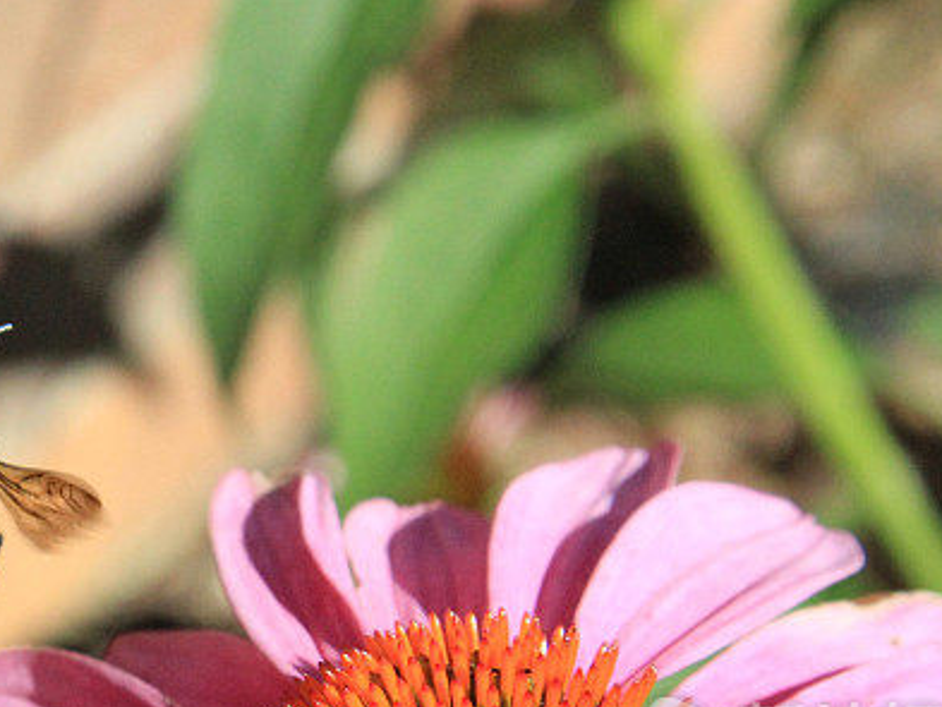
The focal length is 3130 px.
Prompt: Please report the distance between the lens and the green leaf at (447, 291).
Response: Approximately 26.5 cm

